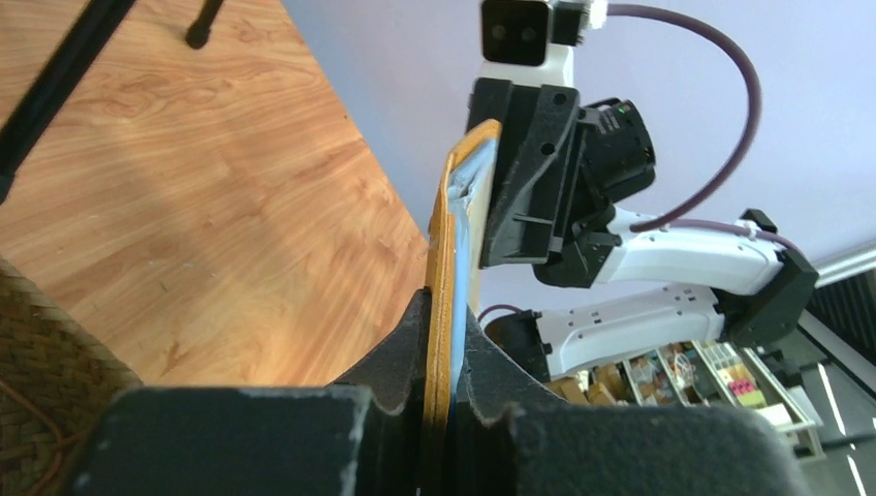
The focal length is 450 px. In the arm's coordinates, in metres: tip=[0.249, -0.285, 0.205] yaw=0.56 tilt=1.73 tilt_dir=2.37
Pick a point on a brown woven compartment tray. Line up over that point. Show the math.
Brown woven compartment tray: at (65, 376)
Where the gripper would land: (95, 475)
Gap right in the image ~ -0.046 m
Gap up in the image ~ 0.010 m
Image right, in the arm's axes = (cos(yaw), sin(yaw)) = (cos(0.56), sin(0.56)) = (0.847, 0.531)
Image up, in the arm's axes = (-sin(yaw), cos(yaw)) = (-0.531, 0.847)
Move = gap right * image right + gap up * image up = -0.046 * (0.847, 0.531) + 0.010 * (-0.531, 0.847) = (-0.044, -0.016) m
New position = tip + move = (0.249, -0.285) + (-0.044, -0.016) = (0.205, -0.301) m
Length of the move = sqrt((-0.044)**2 + (-0.016)**2) = 0.047 m
Lined up already (within 0.02 m)? 0.047 >= 0.02, so no
